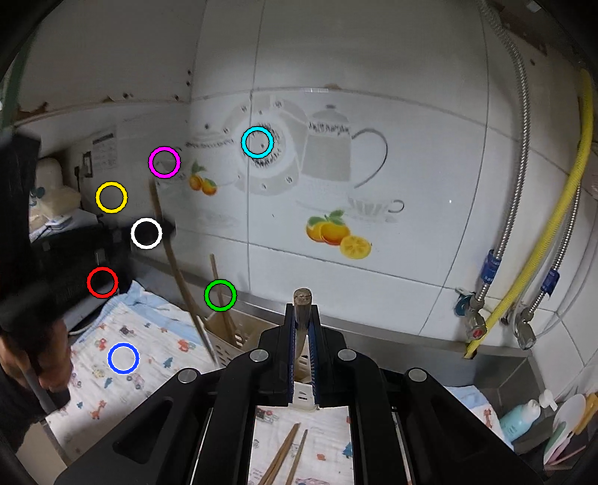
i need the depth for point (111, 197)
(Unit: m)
0.474 metres
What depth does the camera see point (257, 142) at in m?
0.304 metres
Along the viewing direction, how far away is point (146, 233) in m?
0.135 metres
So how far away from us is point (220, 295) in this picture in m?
0.349 metres
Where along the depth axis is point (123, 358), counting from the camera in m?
0.354 metres
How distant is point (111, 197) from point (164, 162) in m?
0.283 metres
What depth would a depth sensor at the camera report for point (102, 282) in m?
0.086 metres
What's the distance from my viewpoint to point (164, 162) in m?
0.368 metres
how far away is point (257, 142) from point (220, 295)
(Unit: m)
0.241 metres
